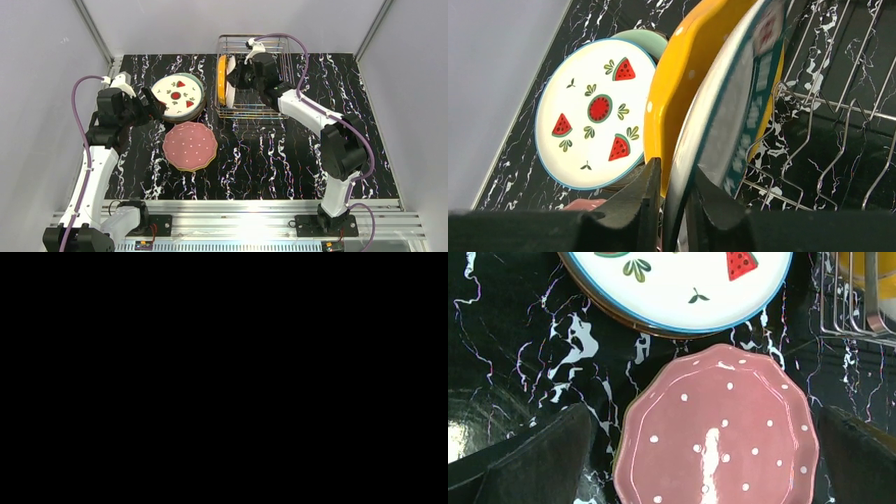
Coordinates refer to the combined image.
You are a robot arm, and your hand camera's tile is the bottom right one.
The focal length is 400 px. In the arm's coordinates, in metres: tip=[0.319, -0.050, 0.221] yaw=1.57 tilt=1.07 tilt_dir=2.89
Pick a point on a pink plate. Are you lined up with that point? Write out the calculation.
Pink plate: pixel (716, 492)
Going straight down, the gripper lands at: (608, 418)
Offset right in the image ~ 0.089 m
Offset up in the image ~ -0.061 m
Image right, in the arm's axes = (cos(yaw), sin(yaw)) = (cos(1.57), sin(1.57)) = (0.001, 1.000)
Image up, in the arm's axes = (-sin(yaw), cos(yaw)) = (-1.000, 0.001)
Move = offset right * image right + offset up * image up = 0.089 * (0.001, 1.000) + (-0.061) * (-1.000, 0.001) = (0.061, 0.089) m
New position = tip + move = (0.319, -0.050) + (0.061, 0.089) = (0.380, 0.039) m
Distance to move = sqrt(0.061**2 + 0.089**2) = 0.108 m
Lined up (within 0.02 m)? 0.108 >= 0.02, so no
